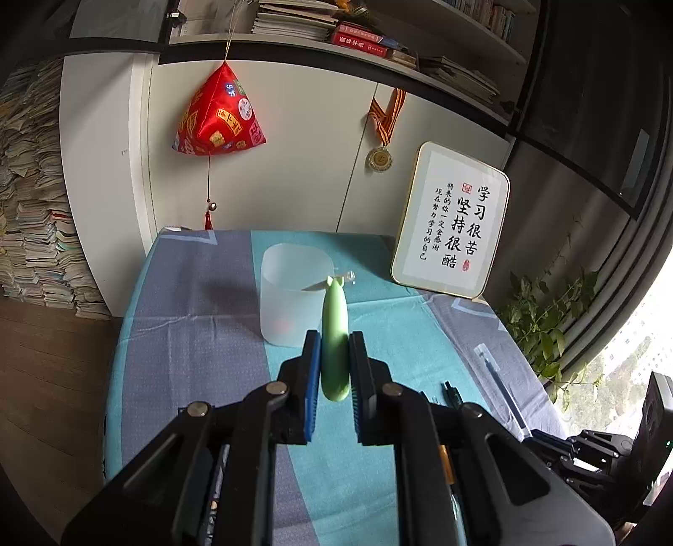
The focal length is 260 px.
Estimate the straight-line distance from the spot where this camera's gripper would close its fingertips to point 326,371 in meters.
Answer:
0.020

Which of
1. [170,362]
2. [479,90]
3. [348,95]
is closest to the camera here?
[170,362]

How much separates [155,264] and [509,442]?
42.2 cm

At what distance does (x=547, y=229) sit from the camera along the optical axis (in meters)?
0.629

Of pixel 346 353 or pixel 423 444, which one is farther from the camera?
pixel 346 353

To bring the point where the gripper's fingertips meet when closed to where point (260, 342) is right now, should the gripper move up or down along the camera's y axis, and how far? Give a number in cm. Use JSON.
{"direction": "down", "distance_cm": 4.3}

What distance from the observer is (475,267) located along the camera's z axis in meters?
0.418

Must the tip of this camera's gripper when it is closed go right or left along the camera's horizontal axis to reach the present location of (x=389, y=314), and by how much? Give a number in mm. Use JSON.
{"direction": "right", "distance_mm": 73}

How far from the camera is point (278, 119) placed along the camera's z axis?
0.491 meters

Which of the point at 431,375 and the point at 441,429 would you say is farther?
the point at 431,375

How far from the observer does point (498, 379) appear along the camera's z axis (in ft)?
1.005

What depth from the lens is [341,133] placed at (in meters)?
0.552

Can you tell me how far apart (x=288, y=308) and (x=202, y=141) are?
0.330 metres

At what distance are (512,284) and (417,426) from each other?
736 millimetres

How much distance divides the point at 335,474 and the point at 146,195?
2.294 ft

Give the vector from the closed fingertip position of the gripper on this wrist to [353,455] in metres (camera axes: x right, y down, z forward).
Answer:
(0.015, 0.139, 0.072)

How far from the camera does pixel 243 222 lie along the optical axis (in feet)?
2.115

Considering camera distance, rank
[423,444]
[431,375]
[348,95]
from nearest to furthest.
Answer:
1. [423,444]
2. [431,375]
3. [348,95]

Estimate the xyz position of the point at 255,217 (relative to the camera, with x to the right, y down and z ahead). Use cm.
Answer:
(-21.7, -15.0, 64.5)

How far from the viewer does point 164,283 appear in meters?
0.297

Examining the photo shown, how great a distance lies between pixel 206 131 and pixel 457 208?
433mm

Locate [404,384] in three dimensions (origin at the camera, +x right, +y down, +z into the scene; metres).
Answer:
(0.079, 0.131, 0.279)

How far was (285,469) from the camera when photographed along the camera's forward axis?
0.586ft

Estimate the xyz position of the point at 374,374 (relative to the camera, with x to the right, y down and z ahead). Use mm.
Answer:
(14, 37, 90)

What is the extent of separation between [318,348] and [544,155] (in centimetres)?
96.9

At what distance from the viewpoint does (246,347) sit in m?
0.267

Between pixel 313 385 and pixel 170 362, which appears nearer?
pixel 313 385
